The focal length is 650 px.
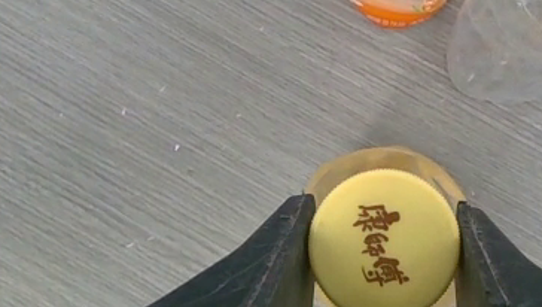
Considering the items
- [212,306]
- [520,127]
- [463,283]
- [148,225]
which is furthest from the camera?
[148,225]

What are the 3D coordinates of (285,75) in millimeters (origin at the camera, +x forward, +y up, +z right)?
(355, 42, 9)

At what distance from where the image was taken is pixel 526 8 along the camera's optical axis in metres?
0.199

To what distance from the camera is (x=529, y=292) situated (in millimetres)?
86

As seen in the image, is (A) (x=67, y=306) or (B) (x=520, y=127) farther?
(A) (x=67, y=306)

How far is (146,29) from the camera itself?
1.207 ft

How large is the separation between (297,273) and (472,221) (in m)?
0.036

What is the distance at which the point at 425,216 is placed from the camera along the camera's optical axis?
125 millimetres

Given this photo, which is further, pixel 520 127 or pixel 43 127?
pixel 43 127

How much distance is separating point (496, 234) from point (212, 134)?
0.257 meters

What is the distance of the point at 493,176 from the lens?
33.5 cm

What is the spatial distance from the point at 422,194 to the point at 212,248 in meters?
0.238

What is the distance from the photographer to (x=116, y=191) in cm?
36.2

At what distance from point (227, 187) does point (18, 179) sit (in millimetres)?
109

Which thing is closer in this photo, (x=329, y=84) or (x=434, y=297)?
(x=434, y=297)

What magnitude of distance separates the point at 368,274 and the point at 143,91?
0.260 metres

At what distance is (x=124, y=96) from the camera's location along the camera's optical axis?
0.366 meters

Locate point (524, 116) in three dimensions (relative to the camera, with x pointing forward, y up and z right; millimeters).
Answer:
(335, 20, 139)

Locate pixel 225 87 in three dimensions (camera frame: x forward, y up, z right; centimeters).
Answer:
(35.9, 3.6, -2.3)

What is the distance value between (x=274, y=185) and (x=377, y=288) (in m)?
0.226

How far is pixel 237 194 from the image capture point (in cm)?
35.3

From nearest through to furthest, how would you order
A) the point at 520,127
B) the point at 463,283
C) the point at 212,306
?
the point at 212,306 < the point at 463,283 < the point at 520,127

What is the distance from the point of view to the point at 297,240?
120mm
